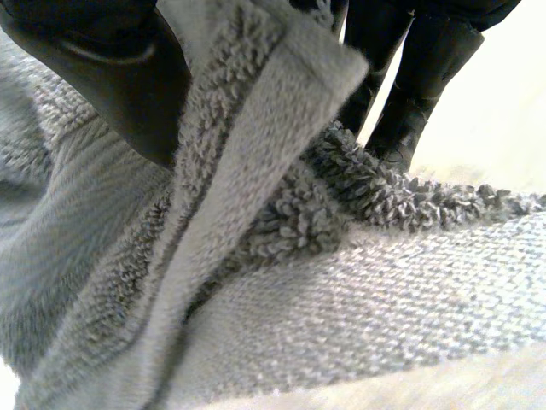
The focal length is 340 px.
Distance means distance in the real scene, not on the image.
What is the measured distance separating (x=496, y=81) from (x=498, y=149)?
10.3 centimetres

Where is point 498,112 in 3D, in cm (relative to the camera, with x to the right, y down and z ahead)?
(33.3, -13.1, 48.5)

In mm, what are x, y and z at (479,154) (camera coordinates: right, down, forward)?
(302, -69, 482)

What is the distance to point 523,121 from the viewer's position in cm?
47.7

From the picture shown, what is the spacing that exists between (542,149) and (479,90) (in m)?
0.118

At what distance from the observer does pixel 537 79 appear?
0.481 metres

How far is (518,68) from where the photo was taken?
488mm

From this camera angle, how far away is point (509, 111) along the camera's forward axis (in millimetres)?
482

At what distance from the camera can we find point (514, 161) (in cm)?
47.1

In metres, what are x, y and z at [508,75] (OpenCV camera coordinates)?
(0.350, -0.186, 0.490)

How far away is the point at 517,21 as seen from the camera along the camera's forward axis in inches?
19.60

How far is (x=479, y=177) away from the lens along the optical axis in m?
0.477

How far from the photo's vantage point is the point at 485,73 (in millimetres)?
495

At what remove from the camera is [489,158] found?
18.83 inches
